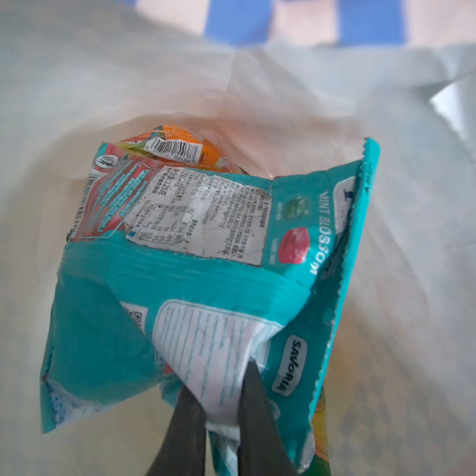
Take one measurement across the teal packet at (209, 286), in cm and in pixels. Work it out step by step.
Actual span ≈ 11.0 cm
Opposite edges: (63, 254), (339, 316)
Span in the image = √((339 − 63)² + (316 − 254)²) = 283 px
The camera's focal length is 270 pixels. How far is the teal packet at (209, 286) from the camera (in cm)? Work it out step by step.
Distance = focal length × actual span / span in the image = 270 × 11.0 / 283 = 10.5 cm
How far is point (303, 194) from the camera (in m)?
0.11
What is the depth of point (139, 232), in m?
0.11
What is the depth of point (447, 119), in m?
0.09
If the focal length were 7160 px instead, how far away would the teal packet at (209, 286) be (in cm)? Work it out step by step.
Distance = focal length × actual span / span in the image = 7160 × 11.0 / 283 = 278.3 cm
